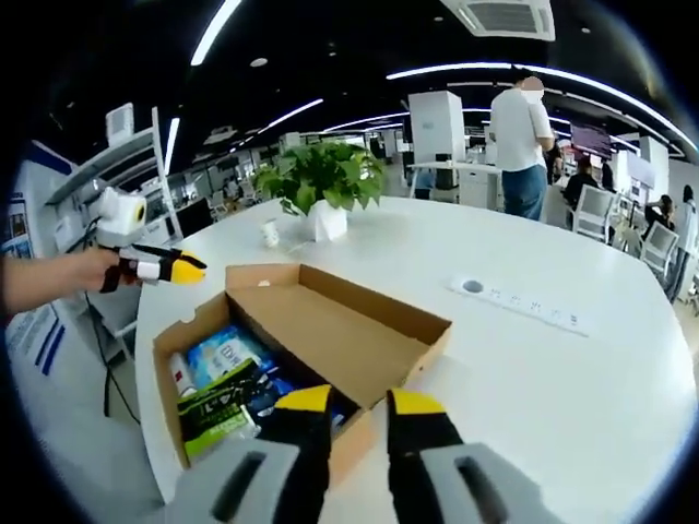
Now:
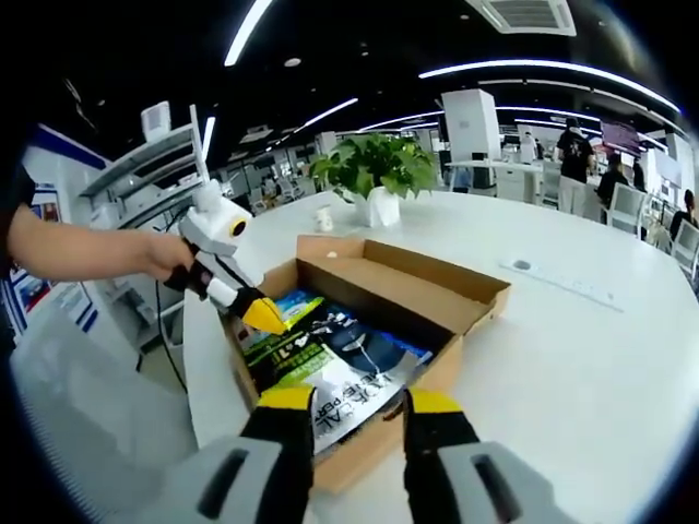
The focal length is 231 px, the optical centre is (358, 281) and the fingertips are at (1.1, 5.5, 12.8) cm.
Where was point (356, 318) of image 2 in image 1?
[277, 365]
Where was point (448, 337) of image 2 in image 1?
[354, 408]
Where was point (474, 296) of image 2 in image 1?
[412, 333]
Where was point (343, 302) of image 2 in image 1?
[269, 346]
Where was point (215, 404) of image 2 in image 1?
[164, 444]
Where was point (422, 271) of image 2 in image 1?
[358, 304]
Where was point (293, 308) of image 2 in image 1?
[225, 344]
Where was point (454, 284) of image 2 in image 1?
[391, 320]
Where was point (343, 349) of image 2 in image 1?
[259, 414]
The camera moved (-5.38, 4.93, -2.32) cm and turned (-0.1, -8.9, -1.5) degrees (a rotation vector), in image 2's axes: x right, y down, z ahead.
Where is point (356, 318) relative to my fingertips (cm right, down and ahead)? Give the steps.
Same point in image 1: (277, 365)
Lens distortion: too large to triangulate
Depth ≈ 27.3 cm
Right of the camera = (x - centre x) × depth / focal length = (356 - 358) × 27.3 / 231 = -0.2 cm
Down from the camera = (y - centre y) × depth / focal length = (318 - 281) × 27.3 / 231 = 4.4 cm
From the fingertips = (right, down, depth) - fingertips = (-0.2, 4.4, 27.3) - (1.1, 5.5, 12.8) = (-1.3, -1.1, 14.5) cm
If I closed now, would that point be between the fingertips? no
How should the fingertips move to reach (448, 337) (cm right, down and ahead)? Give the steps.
Same point in image 1: (354, 408)
Lens distortion: too large to triangulate
Depth ≈ 17.7 cm
Right of the camera ≈ 7.4 cm
Down from the camera ≈ 4.6 cm
From the fingertips = (right, down, depth) - fingertips = (7.4, 4.6, 17.7) - (1.1, 5.5, 12.8) = (6.3, -0.9, 4.9) cm
If I closed now, would that point be between the fingertips? no
